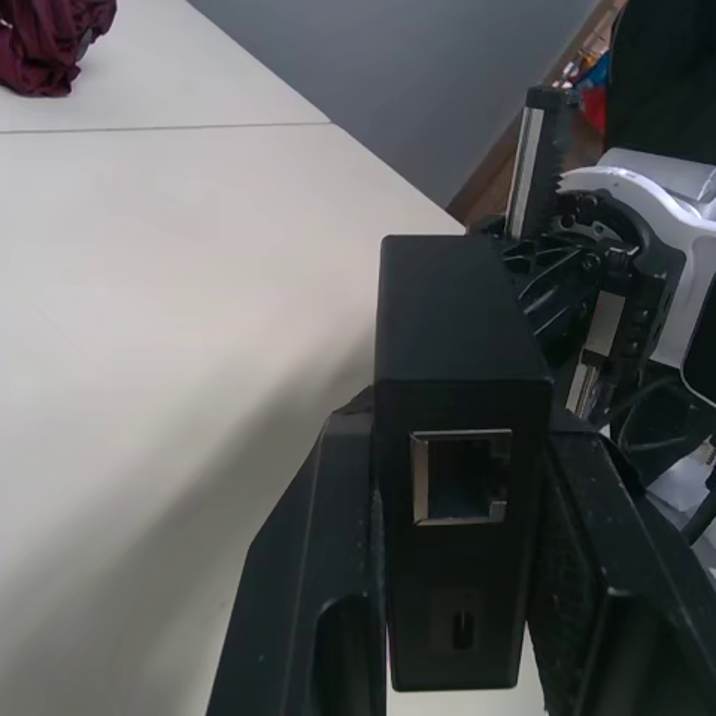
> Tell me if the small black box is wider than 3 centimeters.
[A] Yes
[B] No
[B] No
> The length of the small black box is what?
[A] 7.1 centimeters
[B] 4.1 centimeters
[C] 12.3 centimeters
[A] 7.1 centimeters
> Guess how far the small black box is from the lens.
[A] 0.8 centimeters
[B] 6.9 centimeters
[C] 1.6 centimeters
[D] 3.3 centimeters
[B] 6.9 centimeters
